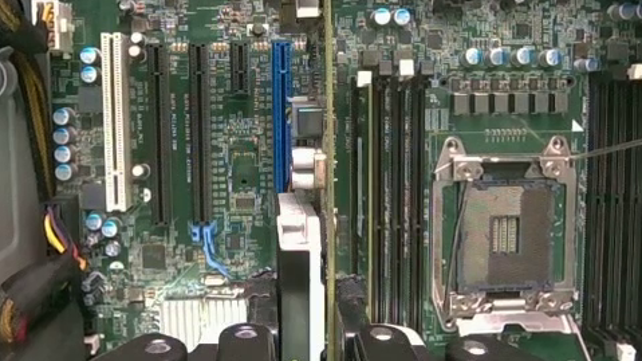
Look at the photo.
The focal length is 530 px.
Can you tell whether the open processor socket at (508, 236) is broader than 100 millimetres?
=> No
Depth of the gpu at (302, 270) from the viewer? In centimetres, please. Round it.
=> About 13 centimetres
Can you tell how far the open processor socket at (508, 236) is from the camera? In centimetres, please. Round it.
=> About 27 centimetres
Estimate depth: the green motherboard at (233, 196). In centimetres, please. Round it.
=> About 27 centimetres
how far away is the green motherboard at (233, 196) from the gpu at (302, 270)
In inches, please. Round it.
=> About 5 inches
